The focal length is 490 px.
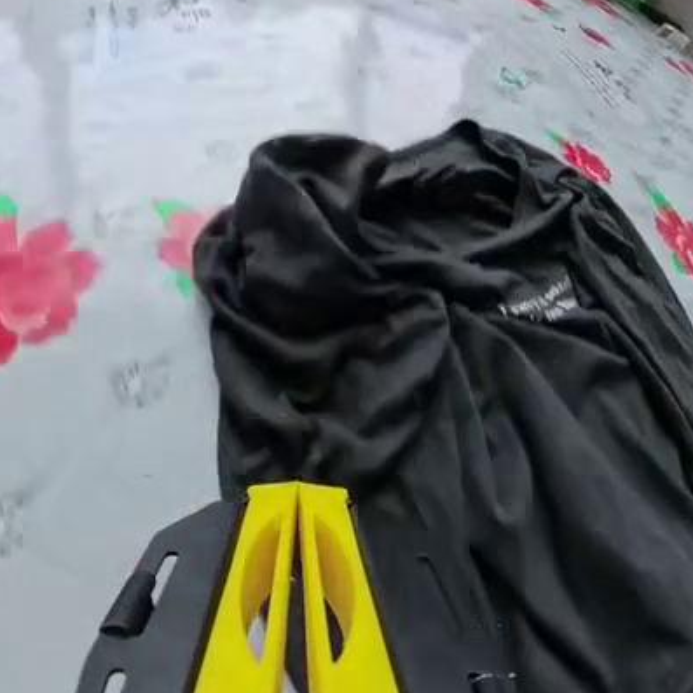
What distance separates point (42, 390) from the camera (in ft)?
0.853

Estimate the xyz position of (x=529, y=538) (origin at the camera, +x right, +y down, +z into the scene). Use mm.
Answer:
(119, 115, 282)

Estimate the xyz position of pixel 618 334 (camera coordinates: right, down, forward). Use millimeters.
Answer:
(223, -21, 377)

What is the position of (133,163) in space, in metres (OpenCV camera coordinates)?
(-0.166, -0.156, 0.372)

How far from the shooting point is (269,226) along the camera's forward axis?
30.1 centimetres

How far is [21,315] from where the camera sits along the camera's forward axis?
282 millimetres

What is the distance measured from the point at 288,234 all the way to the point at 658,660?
37.5 cm

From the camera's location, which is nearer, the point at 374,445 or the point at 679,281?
the point at 374,445

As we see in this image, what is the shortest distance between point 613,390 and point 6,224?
1.571 ft

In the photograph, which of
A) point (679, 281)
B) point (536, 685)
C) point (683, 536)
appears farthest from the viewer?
point (679, 281)

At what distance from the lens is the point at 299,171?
0.321 meters

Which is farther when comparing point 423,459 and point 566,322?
point 566,322

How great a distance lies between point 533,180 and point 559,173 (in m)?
0.058

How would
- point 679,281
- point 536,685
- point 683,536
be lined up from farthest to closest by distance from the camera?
point 679,281
point 683,536
point 536,685

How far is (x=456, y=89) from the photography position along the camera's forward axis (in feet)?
1.858

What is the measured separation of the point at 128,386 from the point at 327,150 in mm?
202

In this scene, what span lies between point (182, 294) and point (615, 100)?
0.826 m

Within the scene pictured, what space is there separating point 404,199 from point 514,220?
101 mm

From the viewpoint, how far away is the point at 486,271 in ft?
1.186

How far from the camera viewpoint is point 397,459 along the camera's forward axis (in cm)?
27.9

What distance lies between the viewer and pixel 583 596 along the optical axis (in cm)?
26.8

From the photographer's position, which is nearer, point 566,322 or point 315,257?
point 315,257

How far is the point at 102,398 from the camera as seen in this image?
26.7 centimetres
